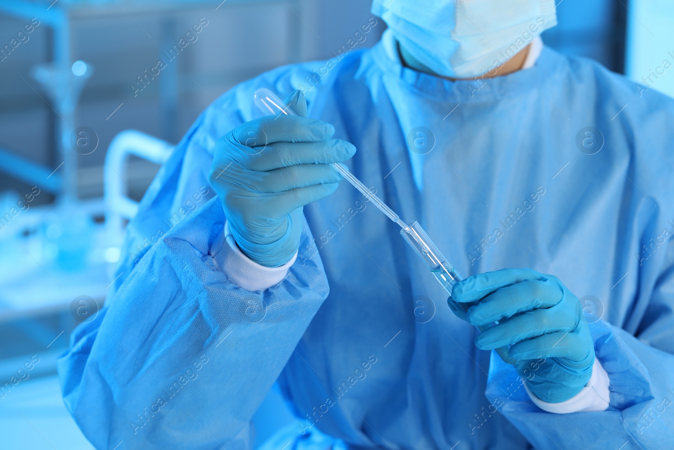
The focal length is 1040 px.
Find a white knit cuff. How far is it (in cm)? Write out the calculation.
Location: (583, 397)
Opposite edges: (541, 409), (609, 384)
Size in the image = √((609 - 541)² + (409 - 384)²) = 72 px
Real size ≈ 5.5 cm
Depth = focal length × real size / size in the image = 1040 × 5.5 / 72 = 79.4 cm
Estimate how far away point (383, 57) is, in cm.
90.1
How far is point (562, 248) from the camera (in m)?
0.838
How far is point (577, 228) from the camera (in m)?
0.841
